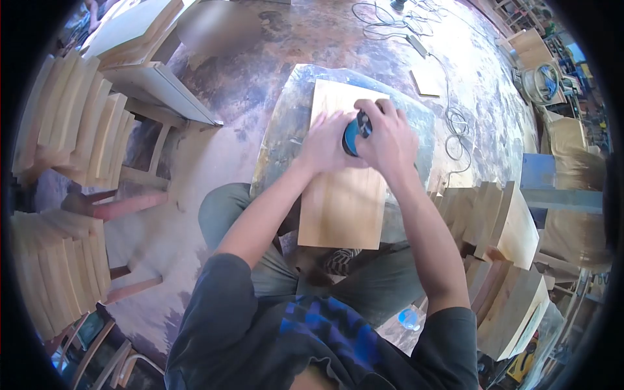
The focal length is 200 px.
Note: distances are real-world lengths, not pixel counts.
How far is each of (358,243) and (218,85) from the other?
0.94 meters

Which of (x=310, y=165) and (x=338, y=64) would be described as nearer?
(x=310, y=165)

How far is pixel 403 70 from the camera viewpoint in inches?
34.44

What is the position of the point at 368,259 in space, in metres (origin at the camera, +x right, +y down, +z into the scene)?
(0.163, 0.163, 0.567)

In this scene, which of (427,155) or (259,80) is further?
(259,80)

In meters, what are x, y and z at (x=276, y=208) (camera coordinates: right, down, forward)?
(-0.066, 0.008, 0.342)

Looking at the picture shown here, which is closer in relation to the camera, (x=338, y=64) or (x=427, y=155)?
(x=427, y=155)

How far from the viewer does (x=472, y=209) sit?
466 mm

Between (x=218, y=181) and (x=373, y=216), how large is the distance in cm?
66.0

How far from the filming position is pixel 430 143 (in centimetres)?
50.3

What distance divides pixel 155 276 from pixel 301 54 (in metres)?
1.39

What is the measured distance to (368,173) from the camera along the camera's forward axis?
1.476 feet

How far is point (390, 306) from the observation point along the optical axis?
46.3 centimetres

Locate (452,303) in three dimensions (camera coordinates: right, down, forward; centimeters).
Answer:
(22.3, 16.0, 23.5)

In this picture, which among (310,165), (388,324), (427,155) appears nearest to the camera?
(310,165)

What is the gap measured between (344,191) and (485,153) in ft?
4.38

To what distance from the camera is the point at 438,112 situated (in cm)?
90.9

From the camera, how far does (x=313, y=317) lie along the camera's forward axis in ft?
1.16

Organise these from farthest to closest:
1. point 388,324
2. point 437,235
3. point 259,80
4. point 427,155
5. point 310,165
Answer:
1. point 388,324
2. point 259,80
3. point 427,155
4. point 310,165
5. point 437,235

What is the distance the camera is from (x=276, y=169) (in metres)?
0.46

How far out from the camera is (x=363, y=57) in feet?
2.76

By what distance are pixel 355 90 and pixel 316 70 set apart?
0.411 feet

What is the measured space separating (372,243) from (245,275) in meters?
0.30
